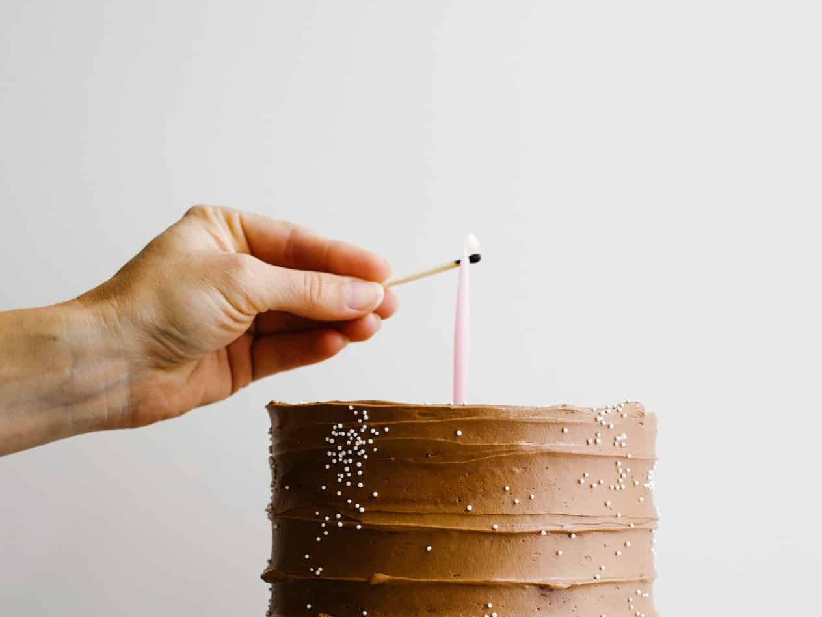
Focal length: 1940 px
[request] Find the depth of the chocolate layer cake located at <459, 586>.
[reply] Roughly 77.0 cm
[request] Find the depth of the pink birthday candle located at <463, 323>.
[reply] Roughly 82.4 cm
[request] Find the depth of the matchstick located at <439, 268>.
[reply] Roughly 83.8 cm
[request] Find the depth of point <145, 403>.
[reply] Roughly 90.3 cm
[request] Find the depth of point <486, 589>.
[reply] Roughly 77.1 cm
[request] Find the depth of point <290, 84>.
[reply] Roughly 101.7 cm
